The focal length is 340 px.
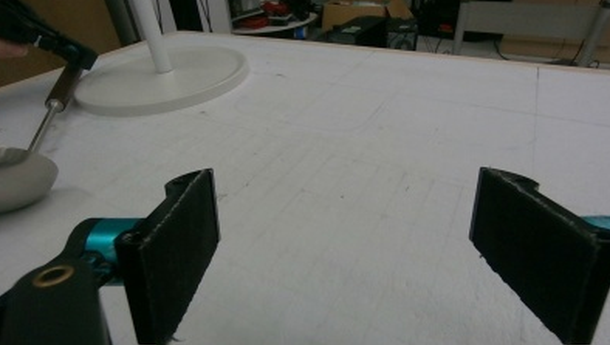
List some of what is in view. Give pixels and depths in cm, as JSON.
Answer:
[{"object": "ladle bowl", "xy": [13, 178], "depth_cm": 22.0}]

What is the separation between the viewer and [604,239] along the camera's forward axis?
0.060 metres

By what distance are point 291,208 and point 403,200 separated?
0.238 feet

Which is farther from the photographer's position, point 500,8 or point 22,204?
point 500,8

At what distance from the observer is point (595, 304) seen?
0.063m

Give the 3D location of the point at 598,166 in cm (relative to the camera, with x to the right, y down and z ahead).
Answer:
(20.7, -0.4, 23.3)

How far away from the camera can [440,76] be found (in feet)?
1.241

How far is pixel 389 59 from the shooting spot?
43.4 centimetres

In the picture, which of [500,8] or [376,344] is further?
[500,8]

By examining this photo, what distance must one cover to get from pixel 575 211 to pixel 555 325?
0.171 m

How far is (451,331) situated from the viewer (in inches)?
5.79

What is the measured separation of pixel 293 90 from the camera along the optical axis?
373mm

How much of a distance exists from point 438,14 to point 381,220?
289.0 cm

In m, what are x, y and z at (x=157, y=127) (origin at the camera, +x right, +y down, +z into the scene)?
(-0.142, -0.043, 0.324)

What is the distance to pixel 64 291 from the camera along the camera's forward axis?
5.2 cm

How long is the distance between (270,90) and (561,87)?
0.303 m

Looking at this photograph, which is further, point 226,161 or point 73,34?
point 73,34

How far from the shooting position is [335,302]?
16.3 centimetres
